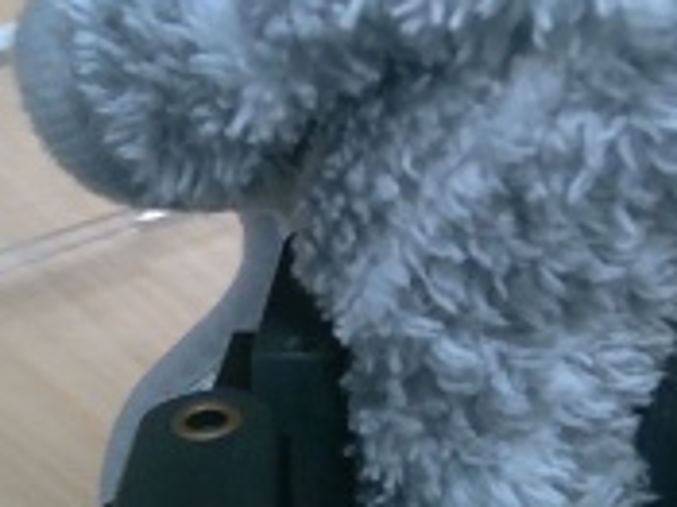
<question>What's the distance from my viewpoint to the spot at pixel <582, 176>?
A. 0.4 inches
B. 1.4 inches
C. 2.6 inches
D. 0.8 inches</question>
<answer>C</answer>
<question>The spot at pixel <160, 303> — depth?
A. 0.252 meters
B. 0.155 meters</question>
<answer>A</answer>
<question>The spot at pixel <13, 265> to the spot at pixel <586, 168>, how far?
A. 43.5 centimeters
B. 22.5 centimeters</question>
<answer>B</answer>
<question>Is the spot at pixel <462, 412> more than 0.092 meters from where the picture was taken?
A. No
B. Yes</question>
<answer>A</answer>
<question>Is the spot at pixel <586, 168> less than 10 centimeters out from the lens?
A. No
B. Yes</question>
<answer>B</answer>
